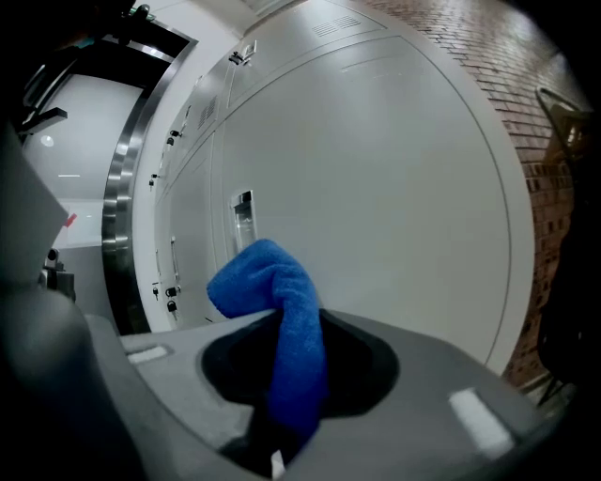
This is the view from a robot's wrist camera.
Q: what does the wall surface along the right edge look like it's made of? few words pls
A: Reddish-brown brick
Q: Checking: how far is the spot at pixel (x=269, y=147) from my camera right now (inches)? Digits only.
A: 5.1
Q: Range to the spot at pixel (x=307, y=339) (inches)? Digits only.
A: 3.1
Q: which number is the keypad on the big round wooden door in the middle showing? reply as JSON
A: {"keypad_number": null, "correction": "The big door in the middle is a plain light grey panel, not a round wooden one, and no keypad is visible on it, just a recessed handle or latch."}
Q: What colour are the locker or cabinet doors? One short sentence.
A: The cabinet doors are light grey.
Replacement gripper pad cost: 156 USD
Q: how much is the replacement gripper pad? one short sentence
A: The replacement gripper pad costs 156 USD.
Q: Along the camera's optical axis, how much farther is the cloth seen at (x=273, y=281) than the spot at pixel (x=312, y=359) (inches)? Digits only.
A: 1.3
